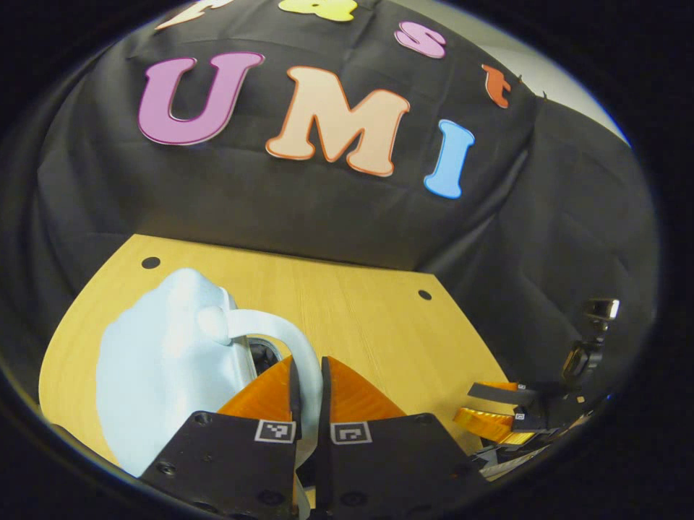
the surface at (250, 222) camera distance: 58 cm
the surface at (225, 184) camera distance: 49 cm
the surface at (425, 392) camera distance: 41 cm
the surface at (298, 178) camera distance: 54 cm
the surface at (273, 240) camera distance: 65 cm
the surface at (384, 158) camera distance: 56 cm
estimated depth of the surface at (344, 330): 51 cm
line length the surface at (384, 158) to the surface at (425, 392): 65 cm
